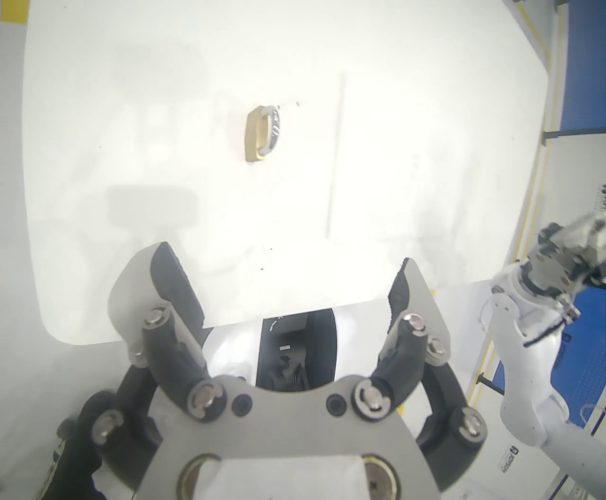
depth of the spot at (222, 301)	259 mm.
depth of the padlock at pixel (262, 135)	190 mm.
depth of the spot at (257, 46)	208 mm.
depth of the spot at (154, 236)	208 mm.
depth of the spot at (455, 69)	350 mm.
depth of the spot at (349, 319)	893 mm.
